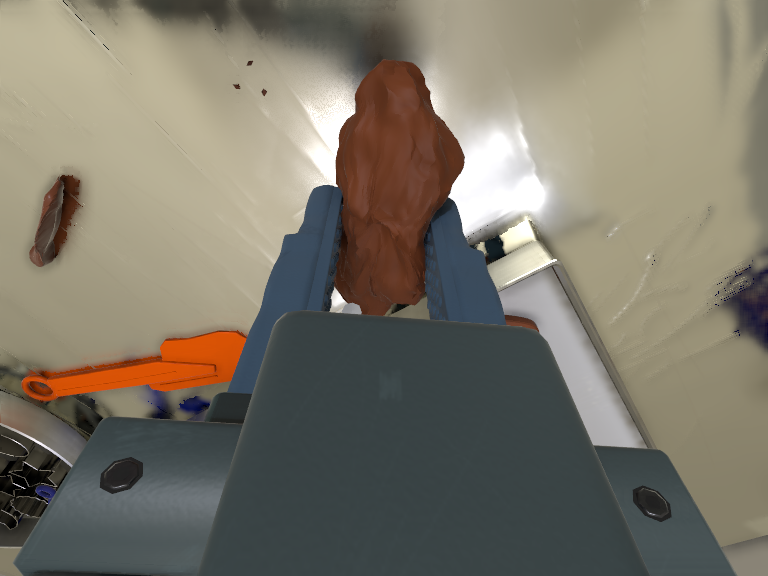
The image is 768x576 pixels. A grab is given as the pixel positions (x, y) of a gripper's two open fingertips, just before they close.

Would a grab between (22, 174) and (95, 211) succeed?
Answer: Yes

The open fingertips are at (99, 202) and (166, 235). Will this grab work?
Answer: No

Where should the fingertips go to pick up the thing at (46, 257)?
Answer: [[31, 216], [76, 238]]

